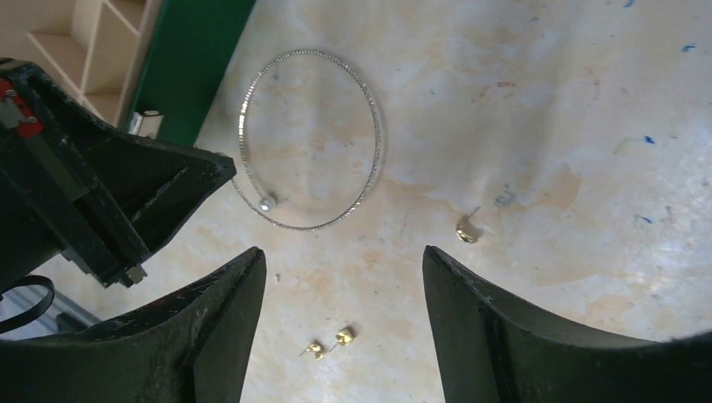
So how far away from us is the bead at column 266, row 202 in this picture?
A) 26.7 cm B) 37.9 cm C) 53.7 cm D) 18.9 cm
A
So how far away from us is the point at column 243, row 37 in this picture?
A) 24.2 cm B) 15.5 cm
A
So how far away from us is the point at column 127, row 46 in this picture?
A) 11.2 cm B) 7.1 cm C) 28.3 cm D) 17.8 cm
C
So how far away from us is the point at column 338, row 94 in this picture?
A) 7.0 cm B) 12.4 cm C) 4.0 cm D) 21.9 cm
D
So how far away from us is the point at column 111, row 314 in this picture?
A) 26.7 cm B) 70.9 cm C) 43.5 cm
C
